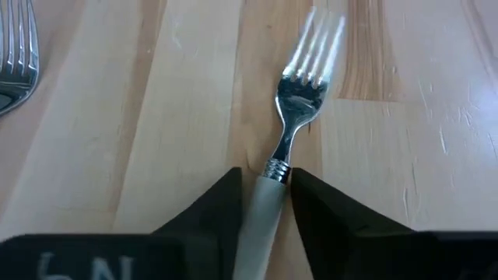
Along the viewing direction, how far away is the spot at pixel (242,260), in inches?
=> It's roughly 3 inches from the lens.
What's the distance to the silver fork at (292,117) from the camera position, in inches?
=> Estimated at 4 inches.
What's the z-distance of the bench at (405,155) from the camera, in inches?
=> The depth is 4 inches.
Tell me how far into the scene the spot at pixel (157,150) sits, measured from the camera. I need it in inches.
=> I'd say 4 inches.
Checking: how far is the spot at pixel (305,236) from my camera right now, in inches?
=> I'd say 3 inches.
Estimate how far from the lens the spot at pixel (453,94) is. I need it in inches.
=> Close to 4 inches.
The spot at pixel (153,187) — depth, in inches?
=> Roughly 3 inches from the viewpoint.
